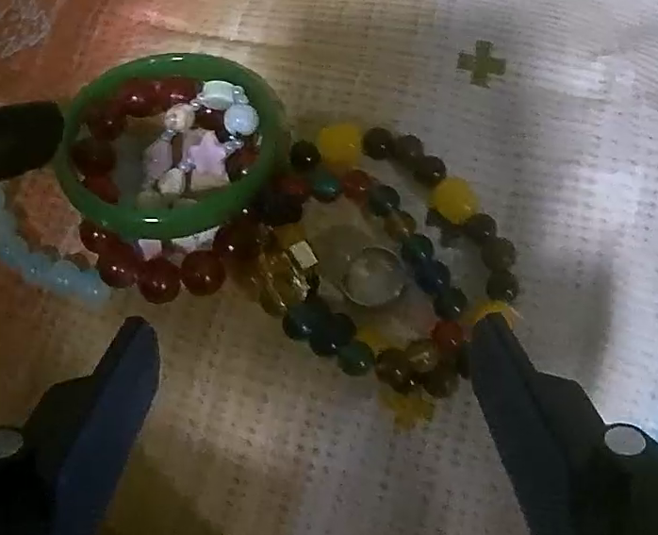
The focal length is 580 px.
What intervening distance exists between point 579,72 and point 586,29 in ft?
0.067

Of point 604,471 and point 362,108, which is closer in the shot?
point 604,471

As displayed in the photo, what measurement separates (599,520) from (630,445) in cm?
1.4

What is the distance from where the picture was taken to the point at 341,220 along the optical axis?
0.572 feet

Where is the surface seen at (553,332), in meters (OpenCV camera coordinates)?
(0.065, 0.020, 0.160)

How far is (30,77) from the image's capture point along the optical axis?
0.193 metres

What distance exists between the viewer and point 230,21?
0.195 m

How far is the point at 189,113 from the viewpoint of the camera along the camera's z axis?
0.582 ft

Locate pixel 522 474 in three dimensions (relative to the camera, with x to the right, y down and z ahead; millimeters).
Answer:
(33, 37, 93)

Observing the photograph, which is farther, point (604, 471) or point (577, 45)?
point (577, 45)

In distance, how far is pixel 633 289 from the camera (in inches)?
6.29

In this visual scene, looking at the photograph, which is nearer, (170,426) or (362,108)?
(170,426)

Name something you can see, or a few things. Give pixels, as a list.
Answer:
- multicolour bead bracelet (449,193)
- red bead bracelet (156,278)
- green bangle (86,198)
- silver ring (373,278)

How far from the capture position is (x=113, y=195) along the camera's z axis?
0.173 m

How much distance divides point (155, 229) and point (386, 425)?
0.084 meters

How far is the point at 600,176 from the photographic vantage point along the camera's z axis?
168 millimetres

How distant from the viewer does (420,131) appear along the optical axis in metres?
0.179
